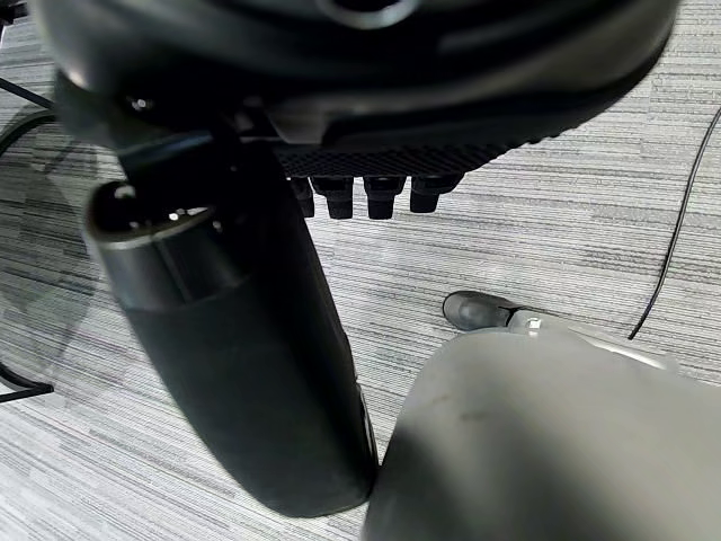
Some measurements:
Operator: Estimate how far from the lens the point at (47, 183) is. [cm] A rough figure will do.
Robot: 96 centimeters
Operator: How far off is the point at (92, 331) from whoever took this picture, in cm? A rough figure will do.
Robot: 86 centimeters
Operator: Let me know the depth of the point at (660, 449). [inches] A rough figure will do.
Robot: 4 inches
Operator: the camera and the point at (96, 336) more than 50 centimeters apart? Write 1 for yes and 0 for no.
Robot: 1
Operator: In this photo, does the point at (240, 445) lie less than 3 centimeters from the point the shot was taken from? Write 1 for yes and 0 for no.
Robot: 0
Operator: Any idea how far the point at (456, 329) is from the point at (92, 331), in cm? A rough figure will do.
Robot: 89 centimeters
